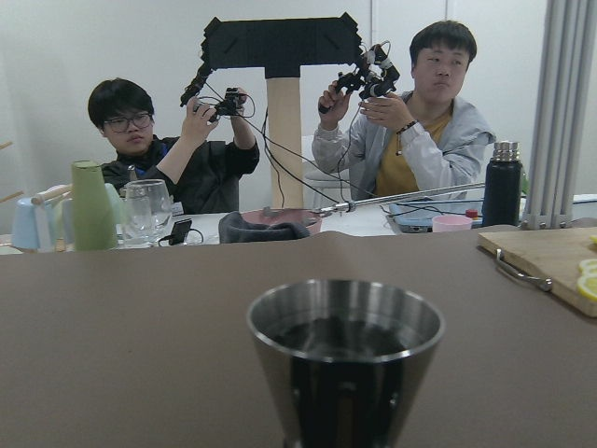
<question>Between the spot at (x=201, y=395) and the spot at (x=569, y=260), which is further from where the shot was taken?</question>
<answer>I think the spot at (x=569, y=260).</answer>
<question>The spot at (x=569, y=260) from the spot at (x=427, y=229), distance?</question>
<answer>I get 54cm.</answer>
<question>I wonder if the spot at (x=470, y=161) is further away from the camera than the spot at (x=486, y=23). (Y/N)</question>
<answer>N</answer>
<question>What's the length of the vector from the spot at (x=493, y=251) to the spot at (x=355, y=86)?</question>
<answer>About 81cm apart.</answer>
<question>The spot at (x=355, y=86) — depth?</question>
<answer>Maybe 126cm.</answer>
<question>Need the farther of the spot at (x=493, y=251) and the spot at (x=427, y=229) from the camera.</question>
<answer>The spot at (x=427, y=229) is further.</answer>
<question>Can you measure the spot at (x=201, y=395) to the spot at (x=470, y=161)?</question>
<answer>Around 128cm.</answer>
